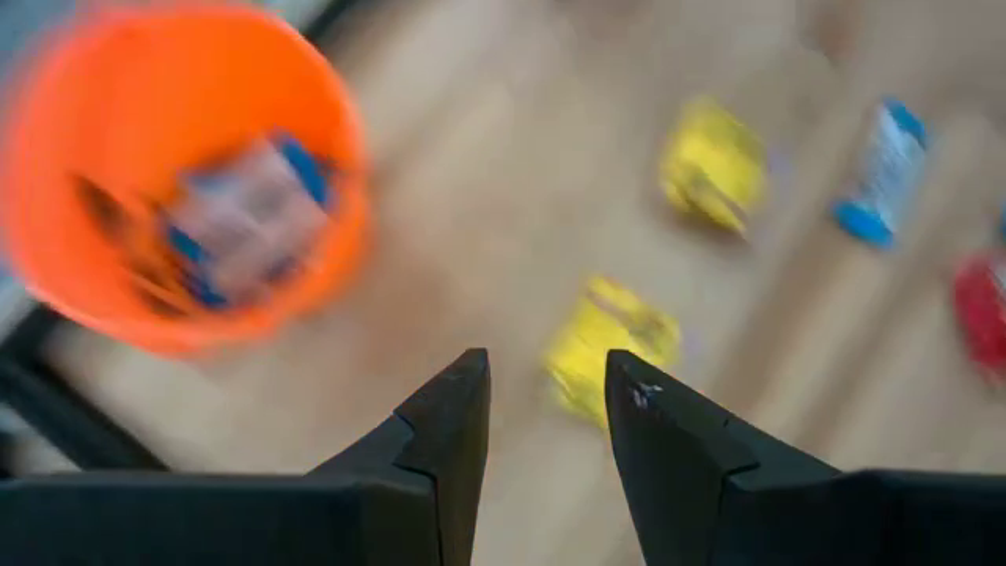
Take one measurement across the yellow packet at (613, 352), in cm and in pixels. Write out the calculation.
Physical size ≈ 7.7 cm
Edges: (578, 413), (642, 303)
Size in pixels = sqrt((642 - 578)^2 + (413 - 303)^2) = 127 px
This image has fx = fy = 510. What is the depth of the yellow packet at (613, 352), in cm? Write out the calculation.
Distance from the camera = focal length * physical size / size in pixels = 510 * 7.7 / 127 = 30.9 cm
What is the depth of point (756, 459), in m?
0.061
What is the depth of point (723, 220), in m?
0.304
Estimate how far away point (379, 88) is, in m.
0.334
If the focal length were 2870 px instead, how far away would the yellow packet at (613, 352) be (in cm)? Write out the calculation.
Distance from the camera = focal length * physical size / size in pixels = 2870 * 7.7 / 127 = 174.0 cm
